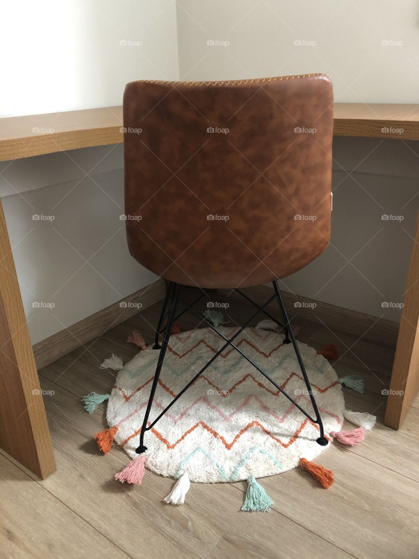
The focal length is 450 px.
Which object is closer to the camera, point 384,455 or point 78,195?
point 384,455

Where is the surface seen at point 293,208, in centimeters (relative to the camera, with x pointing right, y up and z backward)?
(18, 15, -97)

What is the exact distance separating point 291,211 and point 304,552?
0.71m

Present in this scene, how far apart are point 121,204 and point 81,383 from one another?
69 cm

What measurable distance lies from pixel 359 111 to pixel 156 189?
65cm

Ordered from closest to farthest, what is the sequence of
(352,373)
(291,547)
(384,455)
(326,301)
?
(291,547)
(384,455)
(352,373)
(326,301)

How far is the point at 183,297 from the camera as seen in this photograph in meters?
2.05

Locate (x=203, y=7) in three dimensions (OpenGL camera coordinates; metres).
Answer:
(-0.02, 1.03, -1.72)

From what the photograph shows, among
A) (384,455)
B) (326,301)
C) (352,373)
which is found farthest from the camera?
(326,301)

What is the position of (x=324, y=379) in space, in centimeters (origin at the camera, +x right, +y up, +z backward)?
(37, -32, -146)

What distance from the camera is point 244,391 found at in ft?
4.63

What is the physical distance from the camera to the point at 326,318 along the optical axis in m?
1.79

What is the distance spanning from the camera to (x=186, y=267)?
1.04 meters

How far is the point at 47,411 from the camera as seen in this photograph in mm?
1368

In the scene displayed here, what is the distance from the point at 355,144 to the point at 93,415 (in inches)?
47.4

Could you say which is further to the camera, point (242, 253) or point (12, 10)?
point (12, 10)

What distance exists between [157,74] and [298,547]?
5.44ft

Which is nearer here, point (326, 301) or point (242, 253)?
point (242, 253)

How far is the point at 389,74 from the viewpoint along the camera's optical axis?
139 cm

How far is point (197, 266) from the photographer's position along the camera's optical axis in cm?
103

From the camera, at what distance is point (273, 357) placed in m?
1.56

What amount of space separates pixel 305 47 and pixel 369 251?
734 mm

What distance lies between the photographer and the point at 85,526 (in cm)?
101
